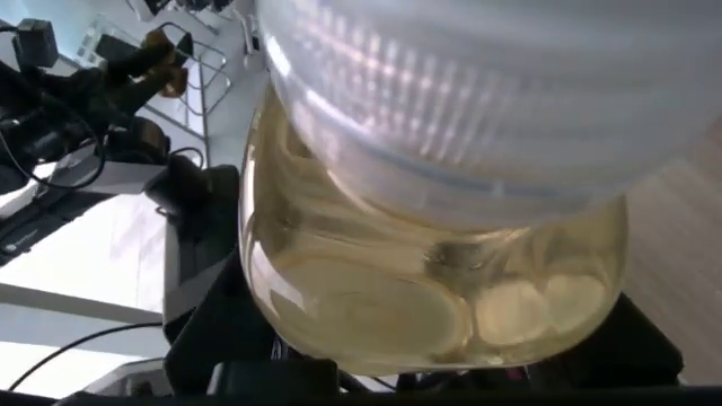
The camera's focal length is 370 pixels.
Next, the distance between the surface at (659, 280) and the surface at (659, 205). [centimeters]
About 7.4 cm.
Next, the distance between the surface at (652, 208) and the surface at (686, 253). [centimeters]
About 5.0 cm.
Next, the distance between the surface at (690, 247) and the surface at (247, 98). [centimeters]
About 248.0 cm.
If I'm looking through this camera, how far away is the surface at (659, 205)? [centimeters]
About 35.2 cm.
